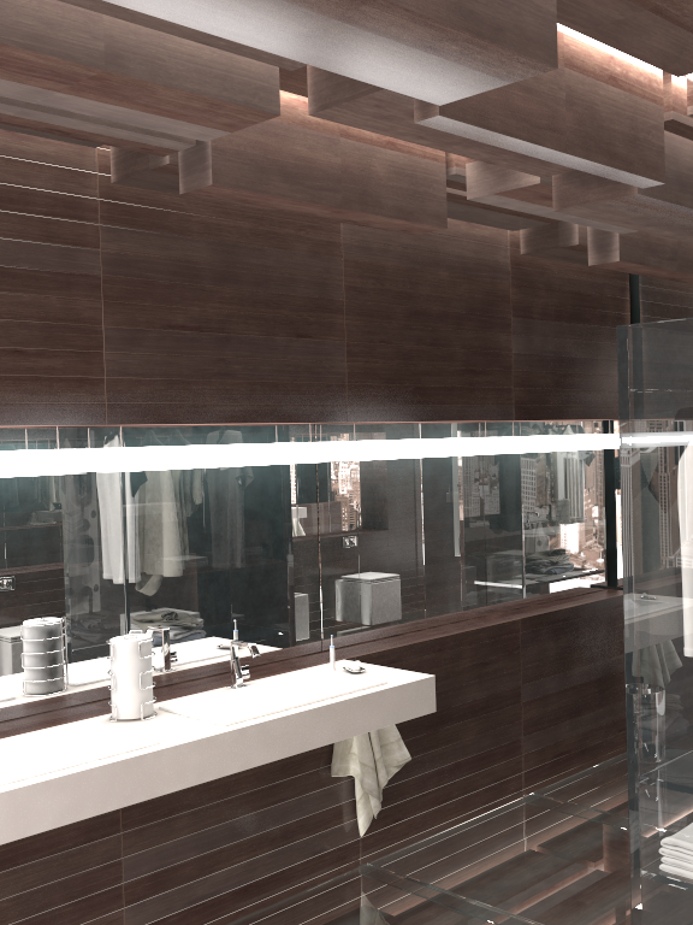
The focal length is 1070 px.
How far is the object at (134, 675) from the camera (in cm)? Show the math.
Edges: (131, 632), (133, 719)
Actual size ≈ 27.6 cm
Apparent size = √((133 - 131)² + (719 - 632)²) = 87 px
Depth = focal length · actual size / apparent size = 1070 · 27.6 / 87 = 339.4 cm
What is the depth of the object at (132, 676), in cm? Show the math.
Edges: (130, 632), (133, 720)
Actual size ≈ 27.5 cm
Apparent size = √((133 - 130)² + (720 - 632)²) = 88 px
Depth = focal length · actual size / apparent size = 1070 · 27.5 / 88 = 334.4 cm
